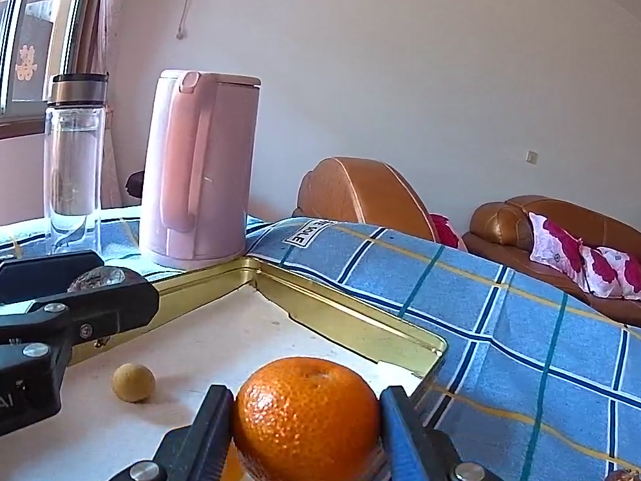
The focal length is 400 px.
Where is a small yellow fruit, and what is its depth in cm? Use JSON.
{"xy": [132, 383], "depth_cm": 21.6}
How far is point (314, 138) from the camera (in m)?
2.354
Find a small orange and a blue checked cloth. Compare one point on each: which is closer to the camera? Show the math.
Small orange: pixel (307, 418), depth ≈ 10.1 cm
Blue checked cloth: pixel (551, 394), depth ≈ 28.9 cm
Compare the depths: 10.1 < 28.9
Closer: small orange
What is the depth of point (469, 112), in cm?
229.5
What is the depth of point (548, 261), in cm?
202.1
